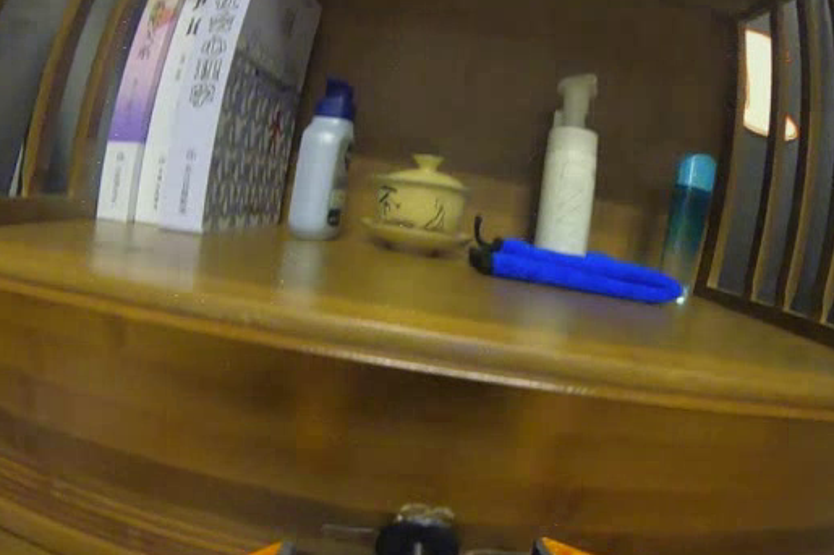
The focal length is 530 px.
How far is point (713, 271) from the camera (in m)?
0.473
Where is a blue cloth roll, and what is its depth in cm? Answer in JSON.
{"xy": [582, 271], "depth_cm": 33.9}
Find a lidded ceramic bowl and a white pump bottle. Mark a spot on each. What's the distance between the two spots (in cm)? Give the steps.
Lidded ceramic bowl: at (421, 203), depth ≈ 37.3 cm
White pump bottle: at (567, 169), depth ≈ 40.2 cm
Difference in the image plane ≈ 12.7 cm
Depth difference = 40.2 - 37.3 = 2.9 cm
Straight-line distance = √(difference in the image plane² + depth difference²) = √(12.7² + 2.9²) = 13.0 cm
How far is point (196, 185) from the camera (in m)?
0.308
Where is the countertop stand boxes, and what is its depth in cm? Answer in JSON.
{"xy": [204, 96], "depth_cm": 29.2}
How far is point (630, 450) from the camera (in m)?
0.156
